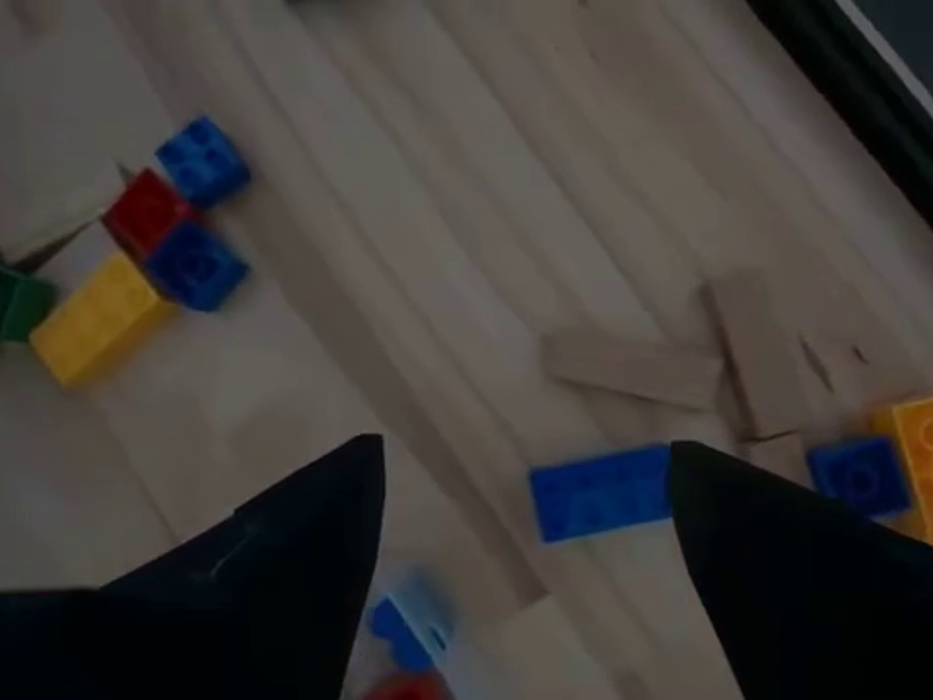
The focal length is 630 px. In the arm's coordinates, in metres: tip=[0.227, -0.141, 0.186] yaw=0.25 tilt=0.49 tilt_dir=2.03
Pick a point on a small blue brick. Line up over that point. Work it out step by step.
Small blue brick: pixel (599, 494)
Where the gripper would land: (540, 438)
Offset right in the picture ≈ 0.026 m
Offset up in the picture ≈ -0.024 m
Picture right, in the arm's axes = (cos(yaw), sin(yaw)) = (cos(0.25), sin(0.25)) = (0.969, 0.247)
Picture up, in the arm's axes = (-sin(yaw), cos(yaw)) = (-0.247, 0.969)
Move = offset right * picture right + offset up * picture up = 0.026 * (0.969, 0.247) + (-0.024) * (-0.247, 0.969) = (0.031, -0.017) m
New position = tip + move = (0.227, -0.141) + (0.031, -0.017) = (0.258, -0.158) m
Distance to move = sqrt(0.031^2 + (-0.017)^2) = 0.035 m
Lined up before the move (within 0.02 m)? 0.035 >= 0.02, so no
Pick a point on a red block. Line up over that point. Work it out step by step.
Red block: pixel (150, 207)
Where the gripper would land: (540, 438)
Offset right in the picture ≈ -0.187 m
Offset up in the picture ≈ 0.111 m
Picture right, in the arm's axes = (cos(yaw), sin(yaw)) = (cos(0.25), sin(0.25)) = (0.969, 0.247)
Picture up, in the arm's axes = (-sin(yaw), cos(yaw)) = (-0.247, 0.969)
Move = offset right * picture right + offset up * picture up = -0.187 * (0.969, 0.247) + 0.111 * (-0.247, 0.969) = (-0.209, 0.061) m
New position = tip + move = (0.227, -0.141) + (-0.209, 0.061) = (0.018, -0.080) m
Distance to move = sqrt((-0.209)^2 + 0.061^2) = 0.218 m
Lined up before the move (within 0.02 m)? 0.218 >= 0.02, so no
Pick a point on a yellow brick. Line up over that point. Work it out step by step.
Yellow brick: pixel (111, 314)
Where the gripper would land: (540, 438)
Offset right in the picture ≈ -0.207 m
Offset up in the picture ≈ 0.059 m
Picture right, in the arm's axes = (cos(yaw), sin(yaw)) = (cos(0.25), sin(0.25)) = (0.969, 0.247)
Picture up, in the arm's axes = (-sin(yaw), cos(yaw)) = (-0.247, 0.969)
Move = offset right * picture right + offset up * picture up = -0.207 * (0.969, 0.247) + 0.059 * (-0.247, 0.969) = (-0.215, 0.006) m
New position = tip + move = (0.227, -0.141) + (-0.215, 0.006) = (0.012, -0.135) m
Distance to move = sqrt((-0.215)^2 + 0.006^2) = 0.215 m
Lined up before the move (within 0.02 m)? 0.215 >= 0.02, so no
